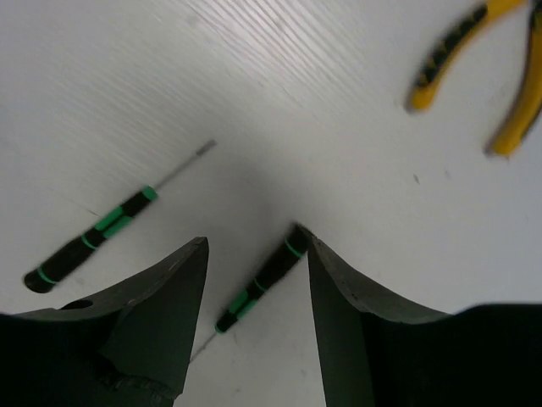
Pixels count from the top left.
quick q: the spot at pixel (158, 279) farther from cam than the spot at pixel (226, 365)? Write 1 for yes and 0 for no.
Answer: 0
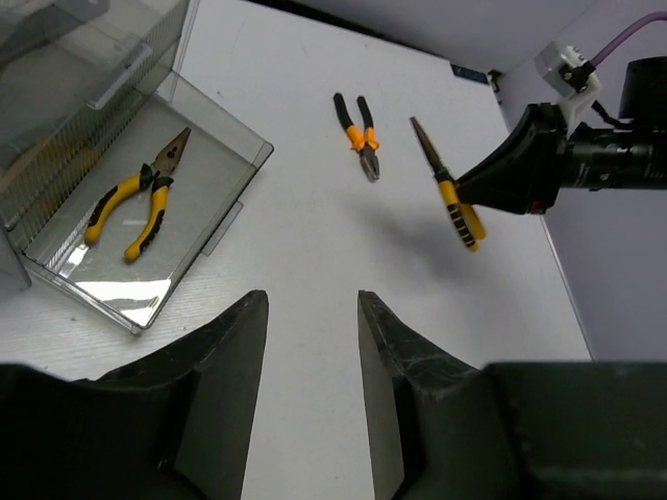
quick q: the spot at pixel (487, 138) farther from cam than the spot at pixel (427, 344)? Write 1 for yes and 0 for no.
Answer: 1
